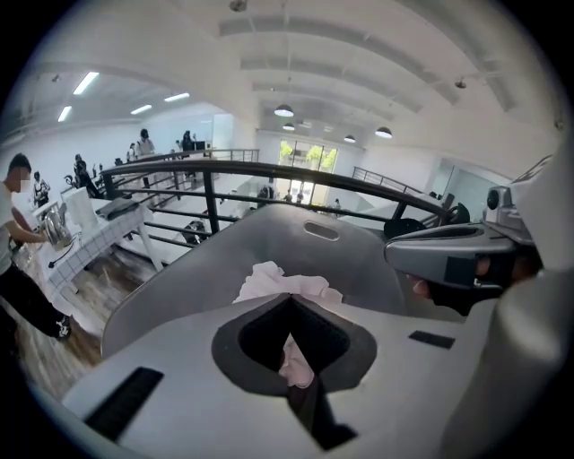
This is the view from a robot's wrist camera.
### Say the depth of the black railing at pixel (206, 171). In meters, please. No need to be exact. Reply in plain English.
0.8 m.

